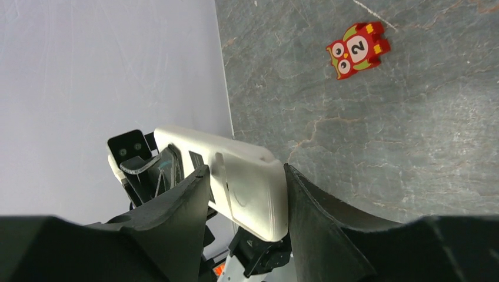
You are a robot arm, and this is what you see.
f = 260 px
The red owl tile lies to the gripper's right.
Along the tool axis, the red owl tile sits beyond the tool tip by 20 centimeters.
